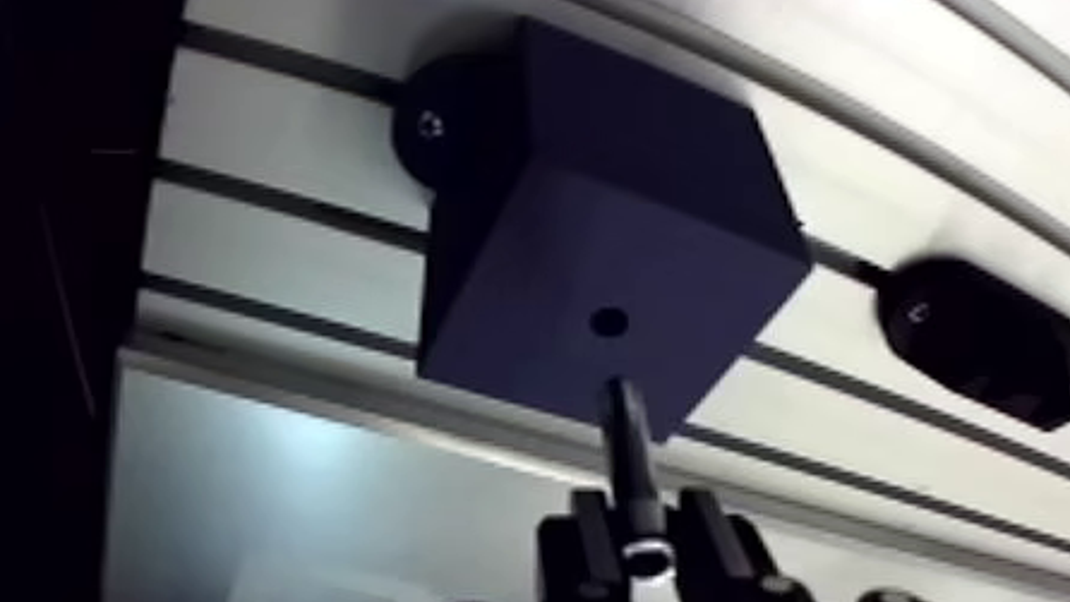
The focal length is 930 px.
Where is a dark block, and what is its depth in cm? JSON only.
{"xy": [617, 243], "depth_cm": 20.4}
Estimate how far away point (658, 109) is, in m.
0.22
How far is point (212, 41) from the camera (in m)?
0.24
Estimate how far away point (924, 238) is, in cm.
28.0
